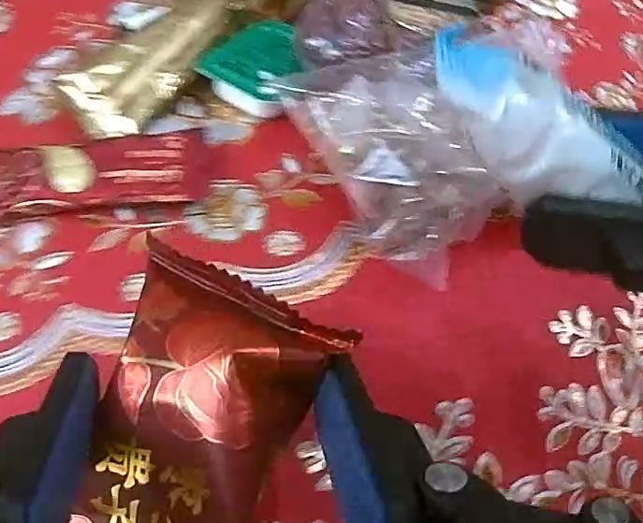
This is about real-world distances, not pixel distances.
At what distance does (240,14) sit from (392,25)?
0.07m

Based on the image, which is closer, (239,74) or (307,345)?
(307,345)

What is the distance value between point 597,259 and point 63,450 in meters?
0.11

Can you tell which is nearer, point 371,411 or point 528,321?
point 371,411

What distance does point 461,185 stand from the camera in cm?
19.1

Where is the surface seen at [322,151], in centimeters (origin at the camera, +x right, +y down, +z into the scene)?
(0.1, -3.8, 19.6)

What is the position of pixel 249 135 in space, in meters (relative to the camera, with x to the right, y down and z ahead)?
(-0.029, -0.052, 0.230)

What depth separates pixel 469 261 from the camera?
212mm

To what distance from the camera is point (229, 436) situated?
0.326 feet

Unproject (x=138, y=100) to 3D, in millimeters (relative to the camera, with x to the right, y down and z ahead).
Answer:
(-73, -65, 218)

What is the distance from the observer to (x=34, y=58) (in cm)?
24.0

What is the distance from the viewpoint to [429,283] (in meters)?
0.20

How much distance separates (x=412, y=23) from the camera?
25.9cm

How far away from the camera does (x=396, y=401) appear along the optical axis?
0.18 meters

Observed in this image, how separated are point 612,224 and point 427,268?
10.0cm

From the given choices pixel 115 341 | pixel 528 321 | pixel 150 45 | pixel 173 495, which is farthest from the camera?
pixel 150 45

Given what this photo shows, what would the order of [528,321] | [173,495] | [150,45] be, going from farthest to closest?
1. [150,45]
2. [528,321]
3. [173,495]

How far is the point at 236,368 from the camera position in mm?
103

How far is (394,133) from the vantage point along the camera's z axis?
0.617 feet

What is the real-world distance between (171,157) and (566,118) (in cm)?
14.2

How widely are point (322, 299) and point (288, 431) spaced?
88 mm

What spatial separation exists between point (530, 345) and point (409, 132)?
3.39 inches

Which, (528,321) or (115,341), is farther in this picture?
(528,321)
